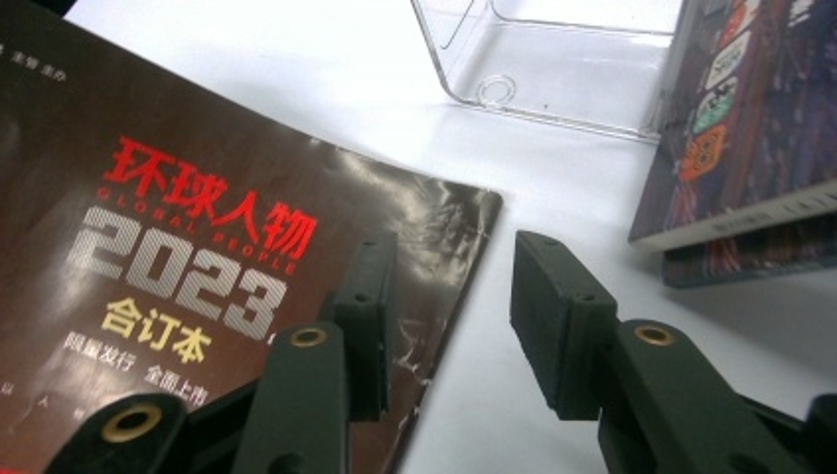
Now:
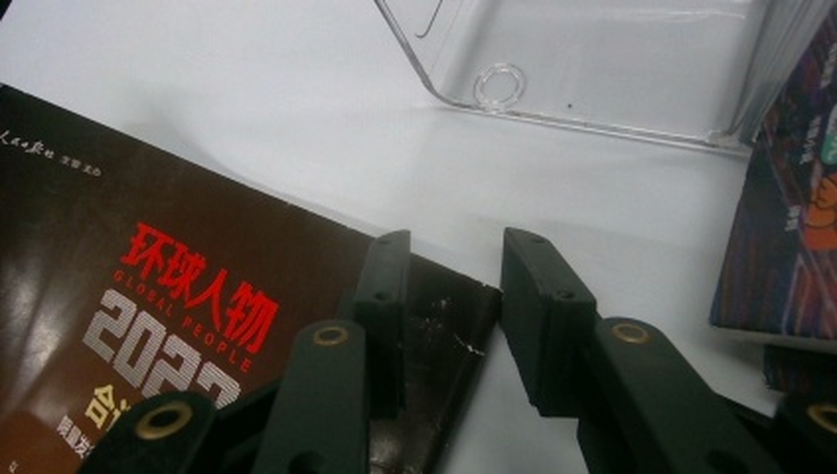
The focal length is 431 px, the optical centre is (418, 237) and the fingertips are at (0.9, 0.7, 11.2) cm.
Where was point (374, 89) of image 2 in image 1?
[400, 89]
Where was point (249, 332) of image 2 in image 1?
[290, 243]
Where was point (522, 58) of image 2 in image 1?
[513, 72]
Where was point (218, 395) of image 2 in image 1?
[262, 297]
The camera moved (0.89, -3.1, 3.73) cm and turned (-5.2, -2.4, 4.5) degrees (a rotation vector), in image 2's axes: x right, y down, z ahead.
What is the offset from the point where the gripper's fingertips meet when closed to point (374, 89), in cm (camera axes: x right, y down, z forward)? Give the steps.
In image 1: (400, 89)
Lens distortion: small
With the camera's turn undone = (400, 89) rotated by (5.2, 2.4, -4.5) degrees = (404, 45)
Shift in y = 45 - 89 = -44 px
Pixels from centre = 45 - 237 = -192 px
Depth = (focal length * move down - pixels from centre * move ahead) / shift = (431 * (-3.1) - (-192) * 3.73) / (-44) = (-1336.1 - (-716.16)) / (-44) = -619.94 / (-44) = 14.1 cm
Right of the camera = (x - centre x) * depth / focal length = (374 - 418) * 14.1 / 431 = -1.4 cm
Down from the camera = (y - centre y) * depth / focal length = (89 - 237) * 14.1 / 431 = -4.8 cm
Offset = (right, down, depth) - fingertips = (-1.4, -4.8, 14.1) - (0.9, 0.7, 11.2) = (-2.3, -5.5, 2.9) cm
Between the fingers? no
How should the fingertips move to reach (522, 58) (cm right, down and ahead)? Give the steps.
In image 1: (513, 72)
Lens distortion: small
With the camera's turn undone = (513, 72) rotated by (5.2, 2.4, -4.5) degrees = (521, 15)
Shift in y = 15 - 58 = -43 px
Pixels from centre = 15 - 237 = -222 px
Depth = (focal length * move down - pixels from centre * move ahead) / shift = (431 * (-3.1) - (-222) * 3.73) / (-43) = (-1336.1 - (-828.06)) / (-43) = -508.04 / (-43) = 11.8 cm
Right of the camera = (x - centre x) * depth / focal length = (522 - 418) * 11.8 / 431 = 2.8 cm
Down from the camera = (y - centre y) * depth / focal length = (58 - 237) * 11.8 / 431 = -4.9 cm
Offset = (right, down, depth) - fingertips = (2.8, -4.9, 11.8) - (0.9, 0.7, 11.2) = (1.9, -5.6, 0.6) cm
Between the fingers? no
